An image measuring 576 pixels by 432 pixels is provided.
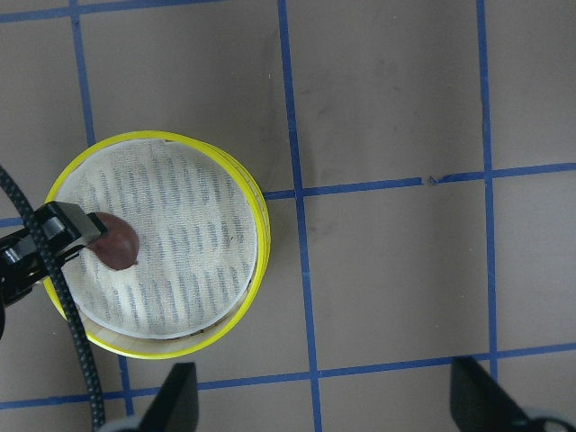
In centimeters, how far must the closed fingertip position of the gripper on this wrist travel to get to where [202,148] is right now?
27.6

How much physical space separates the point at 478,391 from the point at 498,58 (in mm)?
492

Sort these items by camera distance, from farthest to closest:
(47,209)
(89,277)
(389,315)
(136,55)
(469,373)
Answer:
(389,315) > (136,55) > (89,277) > (47,209) > (469,373)

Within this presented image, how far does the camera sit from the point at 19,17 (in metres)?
0.485

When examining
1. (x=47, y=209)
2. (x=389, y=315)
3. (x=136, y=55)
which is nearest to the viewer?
(x=47, y=209)

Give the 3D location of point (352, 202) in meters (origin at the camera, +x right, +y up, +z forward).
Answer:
(0.074, 0.014, 0.522)

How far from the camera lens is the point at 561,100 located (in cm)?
51.3

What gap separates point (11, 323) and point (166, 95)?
1.155 feet

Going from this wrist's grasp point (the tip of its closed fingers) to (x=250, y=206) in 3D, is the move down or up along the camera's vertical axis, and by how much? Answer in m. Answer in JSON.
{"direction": "up", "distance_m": 0.066}

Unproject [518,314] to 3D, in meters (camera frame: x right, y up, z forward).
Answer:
(0.296, -0.133, 0.546)

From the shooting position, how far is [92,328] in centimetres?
42.5

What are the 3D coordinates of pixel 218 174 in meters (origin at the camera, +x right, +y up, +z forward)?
(-0.077, 0.040, 0.426)

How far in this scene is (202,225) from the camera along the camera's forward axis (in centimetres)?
43.5

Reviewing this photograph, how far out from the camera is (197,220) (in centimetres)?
43.5

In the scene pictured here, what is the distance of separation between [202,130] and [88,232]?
0.780 feet

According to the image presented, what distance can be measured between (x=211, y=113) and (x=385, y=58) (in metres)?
0.222

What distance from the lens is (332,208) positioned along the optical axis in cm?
52.3

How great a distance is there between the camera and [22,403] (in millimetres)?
542

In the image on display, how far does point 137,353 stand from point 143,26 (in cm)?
37.0

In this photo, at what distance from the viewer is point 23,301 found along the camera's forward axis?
525 mm

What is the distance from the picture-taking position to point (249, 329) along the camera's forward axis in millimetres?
538

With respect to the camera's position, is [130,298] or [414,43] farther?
[414,43]

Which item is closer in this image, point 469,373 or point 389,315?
point 469,373

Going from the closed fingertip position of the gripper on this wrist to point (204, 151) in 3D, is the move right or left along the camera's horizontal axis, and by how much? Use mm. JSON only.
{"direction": "left", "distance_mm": 93}

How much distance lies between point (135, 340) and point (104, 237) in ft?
0.401

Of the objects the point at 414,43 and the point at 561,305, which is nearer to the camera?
the point at 414,43

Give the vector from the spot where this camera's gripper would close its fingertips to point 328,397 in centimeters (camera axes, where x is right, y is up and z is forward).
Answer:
(3.6, -18.5, 39.3)
